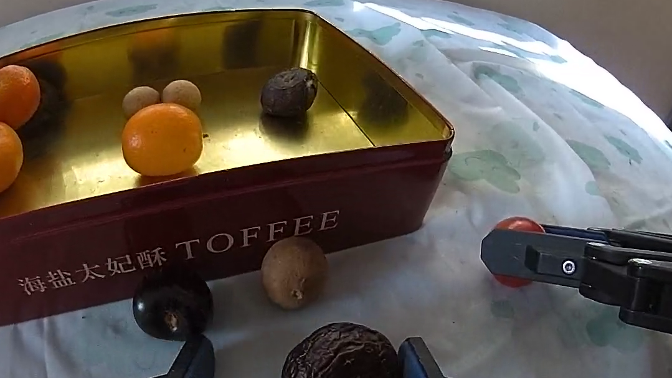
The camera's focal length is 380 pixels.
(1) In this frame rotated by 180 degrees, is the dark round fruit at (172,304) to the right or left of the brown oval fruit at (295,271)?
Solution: right
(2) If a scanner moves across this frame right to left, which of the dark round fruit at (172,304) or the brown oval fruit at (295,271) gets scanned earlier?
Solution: the brown oval fruit
